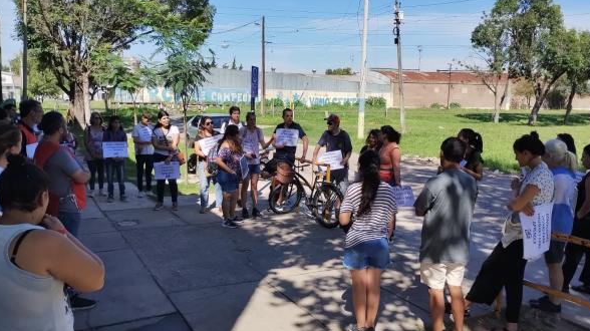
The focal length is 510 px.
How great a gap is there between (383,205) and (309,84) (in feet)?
218

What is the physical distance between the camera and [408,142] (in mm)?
22116

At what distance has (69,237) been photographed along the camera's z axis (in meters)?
2.12

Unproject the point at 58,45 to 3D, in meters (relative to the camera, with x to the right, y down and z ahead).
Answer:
(-13.13, -6.66, 28.16)

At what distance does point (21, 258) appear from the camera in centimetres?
196

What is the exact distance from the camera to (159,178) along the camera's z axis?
8.79 meters

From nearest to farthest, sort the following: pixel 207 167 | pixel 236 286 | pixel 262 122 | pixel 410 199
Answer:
1. pixel 236 286
2. pixel 410 199
3. pixel 207 167
4. pixel 262 122

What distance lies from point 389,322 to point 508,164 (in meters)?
12.3

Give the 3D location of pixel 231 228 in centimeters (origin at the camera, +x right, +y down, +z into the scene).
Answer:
(-99, 97, 783)

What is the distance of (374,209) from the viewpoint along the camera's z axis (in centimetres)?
416

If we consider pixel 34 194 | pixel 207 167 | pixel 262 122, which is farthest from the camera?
pixel 262 122

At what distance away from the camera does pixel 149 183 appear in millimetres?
10474

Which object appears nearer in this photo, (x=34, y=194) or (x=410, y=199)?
(x=34, y=194)

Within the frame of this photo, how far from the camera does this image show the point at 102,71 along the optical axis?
28433 mm

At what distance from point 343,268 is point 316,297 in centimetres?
98

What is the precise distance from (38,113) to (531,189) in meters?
5.09

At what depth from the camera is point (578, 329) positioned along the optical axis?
15.3 feet

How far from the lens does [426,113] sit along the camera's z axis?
180 ft

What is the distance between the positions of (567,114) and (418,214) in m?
44.8

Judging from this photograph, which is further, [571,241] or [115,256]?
[115,256]

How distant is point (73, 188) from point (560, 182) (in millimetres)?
4560

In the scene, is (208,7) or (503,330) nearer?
(503,330)

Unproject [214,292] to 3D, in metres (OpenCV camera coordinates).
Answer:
(-0.84, 1.32, 5.26)
